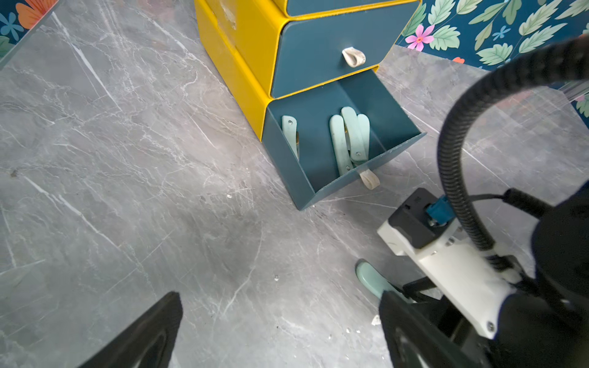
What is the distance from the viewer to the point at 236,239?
0.760 ft

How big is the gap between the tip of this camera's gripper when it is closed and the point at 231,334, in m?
0.139

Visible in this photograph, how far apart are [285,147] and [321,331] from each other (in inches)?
7.28

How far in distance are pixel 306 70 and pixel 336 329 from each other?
0.838ft

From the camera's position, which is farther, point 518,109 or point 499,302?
point 518,109

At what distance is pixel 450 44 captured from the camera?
0.503 meters

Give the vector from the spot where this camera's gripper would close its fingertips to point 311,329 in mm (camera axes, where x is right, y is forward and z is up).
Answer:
(28, 116, -88)

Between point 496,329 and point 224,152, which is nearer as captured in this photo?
point 496,329

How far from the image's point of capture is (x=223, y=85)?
1.047 feet

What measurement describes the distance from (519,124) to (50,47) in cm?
85.7

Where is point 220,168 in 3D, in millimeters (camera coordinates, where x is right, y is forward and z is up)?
(-82, 262, 20)

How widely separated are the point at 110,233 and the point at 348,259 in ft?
0.853

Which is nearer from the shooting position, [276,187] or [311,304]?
[311,304]

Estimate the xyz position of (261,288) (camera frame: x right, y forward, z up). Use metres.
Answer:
(-0.025, 0.217, -0.101)

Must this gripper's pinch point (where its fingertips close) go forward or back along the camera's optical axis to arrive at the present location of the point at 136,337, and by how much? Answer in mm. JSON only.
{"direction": "back", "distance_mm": 28}

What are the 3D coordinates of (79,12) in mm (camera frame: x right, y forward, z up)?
(-318, 319, 253)

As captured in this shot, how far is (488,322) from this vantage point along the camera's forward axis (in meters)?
0.139

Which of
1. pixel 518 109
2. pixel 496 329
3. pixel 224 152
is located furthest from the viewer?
pixel 518 109

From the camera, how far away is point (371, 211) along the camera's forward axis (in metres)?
0.283

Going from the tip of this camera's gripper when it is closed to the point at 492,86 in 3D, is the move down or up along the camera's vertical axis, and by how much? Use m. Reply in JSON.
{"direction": "up", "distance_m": 0.086}

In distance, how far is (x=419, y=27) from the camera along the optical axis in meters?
0.474

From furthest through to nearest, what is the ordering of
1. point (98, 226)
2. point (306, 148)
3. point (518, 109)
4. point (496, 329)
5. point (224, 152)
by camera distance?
point (518, 109)
point (306, 148)
point (224, 152)
point (98, 226)
point (496, 329)

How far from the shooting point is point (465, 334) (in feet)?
0.487

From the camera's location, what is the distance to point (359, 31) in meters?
0.212

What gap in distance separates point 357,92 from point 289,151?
197mm

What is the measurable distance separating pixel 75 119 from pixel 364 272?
1.271 feet

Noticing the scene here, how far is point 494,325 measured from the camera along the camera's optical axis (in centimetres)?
13.7
